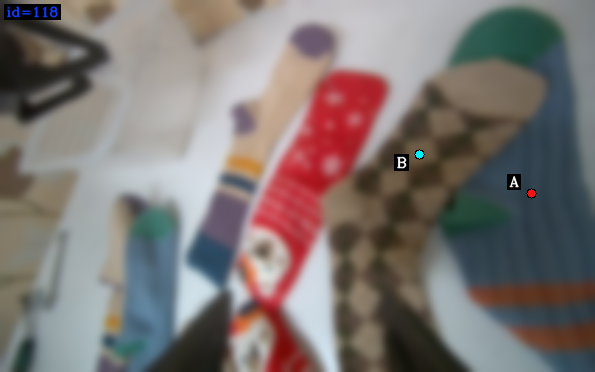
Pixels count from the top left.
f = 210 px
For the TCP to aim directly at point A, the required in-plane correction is 151 millimetres to the right and 22 millimetres up.
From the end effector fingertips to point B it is 146 millimetres.
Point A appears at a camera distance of 136 millimetres.
